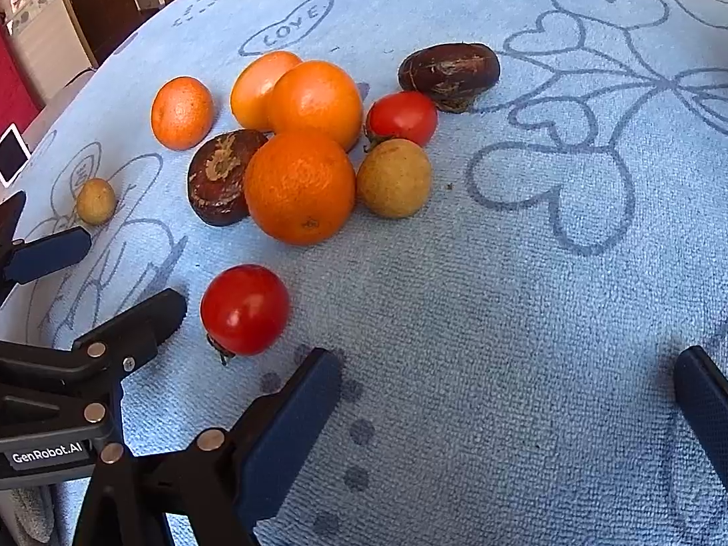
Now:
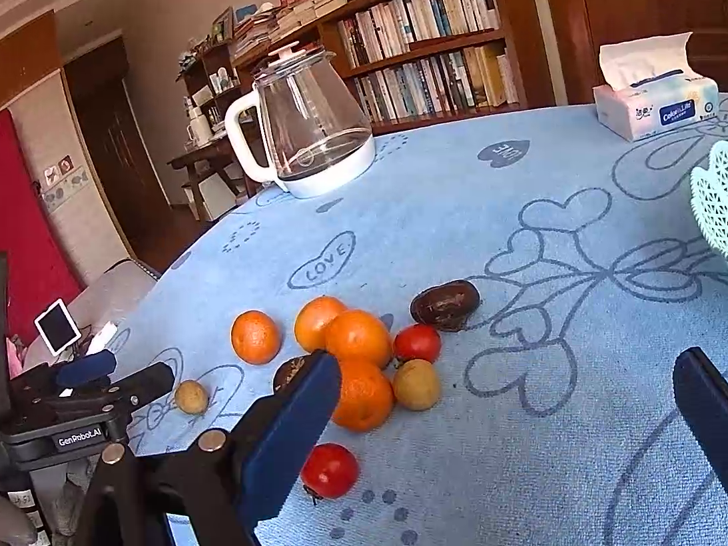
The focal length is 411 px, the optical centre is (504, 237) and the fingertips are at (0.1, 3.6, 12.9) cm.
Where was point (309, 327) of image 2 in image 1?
[251, 91]
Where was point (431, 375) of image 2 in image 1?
[419, 164]
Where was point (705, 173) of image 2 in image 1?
out of view
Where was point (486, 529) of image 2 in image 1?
[488, 432]
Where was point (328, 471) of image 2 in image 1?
[244, 311]
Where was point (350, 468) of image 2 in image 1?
[277, 306]
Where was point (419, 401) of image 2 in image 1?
[396, 202]
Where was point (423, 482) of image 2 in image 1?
[391, 339]
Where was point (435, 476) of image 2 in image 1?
[411, 330]
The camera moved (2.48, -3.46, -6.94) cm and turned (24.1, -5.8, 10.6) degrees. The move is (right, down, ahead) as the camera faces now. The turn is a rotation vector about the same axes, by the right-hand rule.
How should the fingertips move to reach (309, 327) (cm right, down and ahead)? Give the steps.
Same point in image 1: (251, 91)
Lens distortion: too large to triangulate
Depth by eye ≈ 23.9 cm
Right of the camera ≈ -12.6 cm
Down from the camera ≈ 5.8 cm
From the fingertips = (right, down, depth) − fingertips = (-12.6, 5.8, 23.9) − (0.1, 3.6, 12.9) = (-12.7, 2.2, 11.0) cm
Between the fingers? no
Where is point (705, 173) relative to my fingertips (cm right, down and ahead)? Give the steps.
Same point in image 1: out of view, so can't triangulate
Depth by eye ≈ 23.4 cm
Right of the camera ≈ 12.7 cm
Down from the camera ≈ -4.0 cm
From the fingertips = (right, down, depth) − fingertips = (12.7, -4.0, 23.4) − (0.1, 3.6, 12.9) = (12.6, -7.6, 10.5) cm
Between the fingers? no
